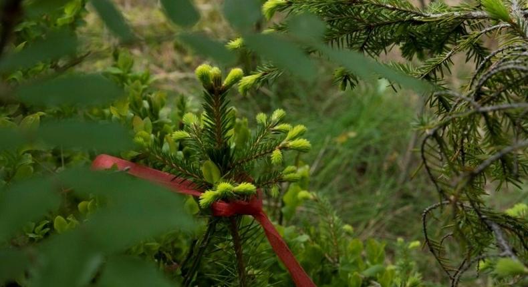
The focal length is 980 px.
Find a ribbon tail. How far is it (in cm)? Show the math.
Position in the image: (145, 174)
Opposite edges: (95, 158), (200, 193)
Size in the image = sqrt((200 - 95)^2 + (193 - 158)^2) = 111 px
True size ≈ 12.6 cm
Depth = focal length * true size / size in the image = 980 * 12.6 / 111 = 111.2 cm
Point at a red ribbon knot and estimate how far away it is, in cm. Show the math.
Position in the image: (238, 207)
Opposite edges: (212, 210), (261, 204)
Size in the image = sqrt((261 - 212)^2 + (210 - 204)^2) = 49 px
True size ≈ 5.5 cm
Depth = focal length * true size / size in the image = 980 * 5.5 / 49 = 110.0 cm
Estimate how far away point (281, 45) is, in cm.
78.6
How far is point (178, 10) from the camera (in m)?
0.811
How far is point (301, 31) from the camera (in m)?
0.826
